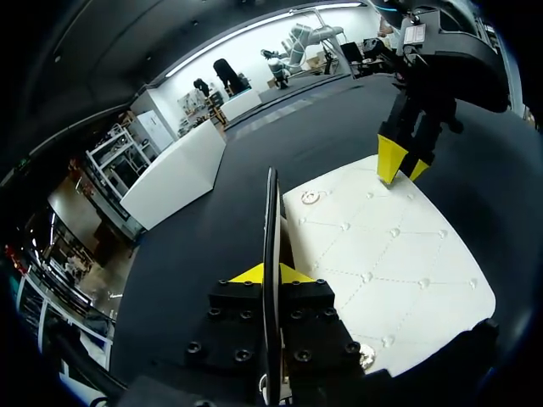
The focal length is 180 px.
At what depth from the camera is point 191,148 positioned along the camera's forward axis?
0.440 m

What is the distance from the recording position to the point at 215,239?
0.308 metres

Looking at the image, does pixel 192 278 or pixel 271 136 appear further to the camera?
pixel 271 136

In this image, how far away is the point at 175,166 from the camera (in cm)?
41.0

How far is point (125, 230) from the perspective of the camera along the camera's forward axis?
2.552 m

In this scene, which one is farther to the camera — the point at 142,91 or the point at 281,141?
the point at 142,91

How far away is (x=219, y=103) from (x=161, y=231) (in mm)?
5376

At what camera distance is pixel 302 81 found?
1.528 m

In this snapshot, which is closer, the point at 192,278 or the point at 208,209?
the point at 192,278

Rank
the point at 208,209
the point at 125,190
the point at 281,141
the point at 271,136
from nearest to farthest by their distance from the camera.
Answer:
the point at 208,209
the point at 281,141
the point at 271,136
the point at 125,190

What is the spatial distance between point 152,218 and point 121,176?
3492 millimetres

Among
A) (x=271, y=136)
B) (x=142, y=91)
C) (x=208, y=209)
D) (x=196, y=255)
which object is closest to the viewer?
(x=196, y=255)

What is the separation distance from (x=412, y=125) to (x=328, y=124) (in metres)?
0.366

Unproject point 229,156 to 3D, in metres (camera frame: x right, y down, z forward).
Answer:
(-0.150, -0.166, 0.625)

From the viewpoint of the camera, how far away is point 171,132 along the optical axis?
15.211 ft

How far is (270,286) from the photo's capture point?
0.261 feet

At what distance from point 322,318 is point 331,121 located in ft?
1.649

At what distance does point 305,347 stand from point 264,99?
180.3 centimetres

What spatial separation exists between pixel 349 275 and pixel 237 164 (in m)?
0.476

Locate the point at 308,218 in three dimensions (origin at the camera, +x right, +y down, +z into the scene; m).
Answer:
(0.036, 0.016, 0.173)

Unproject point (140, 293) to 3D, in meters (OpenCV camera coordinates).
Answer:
(-0.300, 0.211, 0.291)

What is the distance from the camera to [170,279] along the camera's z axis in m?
0.284

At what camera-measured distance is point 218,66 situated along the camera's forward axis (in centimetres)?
334.1
